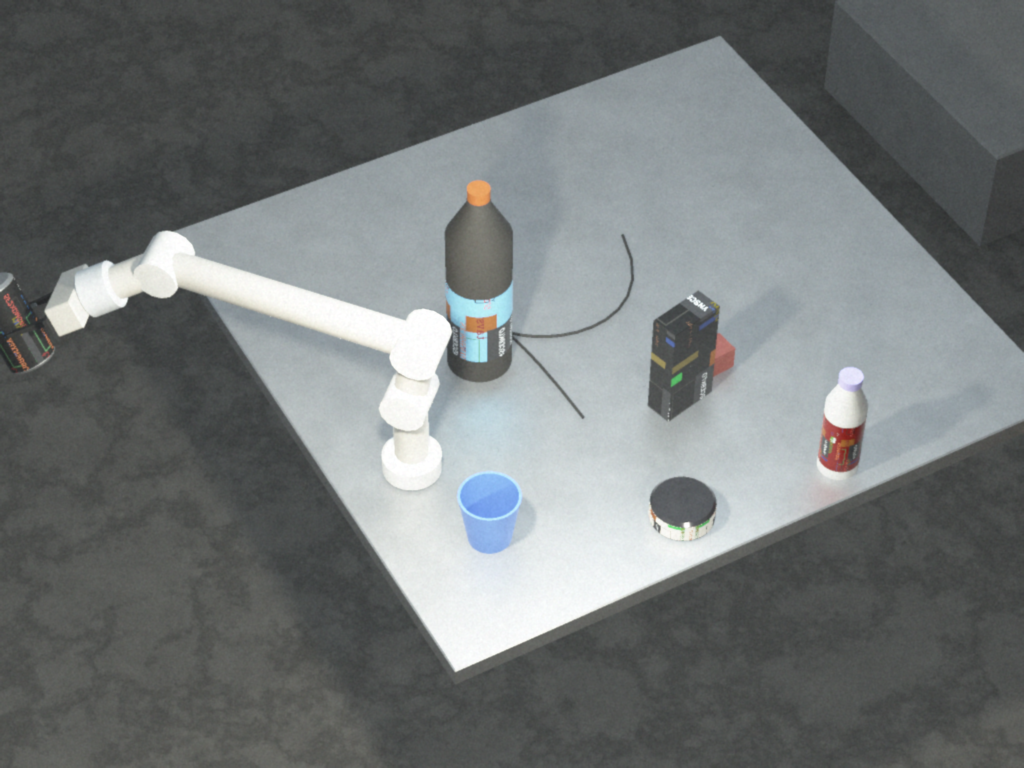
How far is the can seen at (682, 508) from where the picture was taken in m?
3.12 m
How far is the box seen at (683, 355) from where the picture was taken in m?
3.19 m
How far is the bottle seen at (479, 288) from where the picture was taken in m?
3.18 m
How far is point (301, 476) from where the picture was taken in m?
4.08 m
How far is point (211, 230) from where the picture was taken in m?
3.51 m
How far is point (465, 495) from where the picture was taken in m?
3.09 m
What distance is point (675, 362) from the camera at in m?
3.18 m
